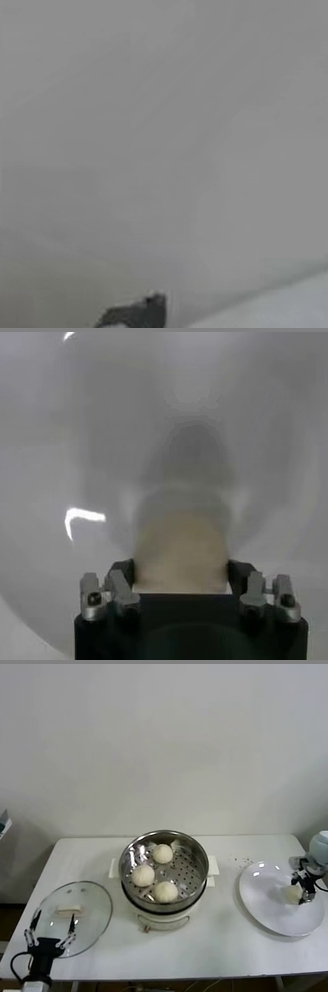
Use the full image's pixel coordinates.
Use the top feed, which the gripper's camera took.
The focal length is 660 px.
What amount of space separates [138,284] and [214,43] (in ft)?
0.90

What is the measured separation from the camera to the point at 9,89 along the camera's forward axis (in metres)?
0.72

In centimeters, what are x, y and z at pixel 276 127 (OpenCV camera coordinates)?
(11.7, -3.7, 67.1)

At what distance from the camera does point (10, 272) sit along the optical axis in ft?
2.51

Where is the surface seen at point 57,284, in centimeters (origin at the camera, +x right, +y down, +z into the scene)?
(-11.4, 13.3, 75.9)

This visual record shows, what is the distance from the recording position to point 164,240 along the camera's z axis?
72.2 cm

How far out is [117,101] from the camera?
69.9 cm

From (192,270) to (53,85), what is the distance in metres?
0.24

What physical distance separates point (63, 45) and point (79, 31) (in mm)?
23

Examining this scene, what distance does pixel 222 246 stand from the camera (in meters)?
0.71

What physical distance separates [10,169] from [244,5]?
305mm

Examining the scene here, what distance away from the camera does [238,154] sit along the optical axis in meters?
0.69

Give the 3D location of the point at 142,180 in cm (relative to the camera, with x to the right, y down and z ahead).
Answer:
(-2.1, 1.7, 71.3)

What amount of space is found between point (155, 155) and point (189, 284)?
146 mm

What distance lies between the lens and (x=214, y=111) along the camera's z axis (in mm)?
681

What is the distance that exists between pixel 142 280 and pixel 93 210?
93 mm

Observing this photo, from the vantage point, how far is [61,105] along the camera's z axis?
713mm

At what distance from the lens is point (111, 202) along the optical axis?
28.55 inches
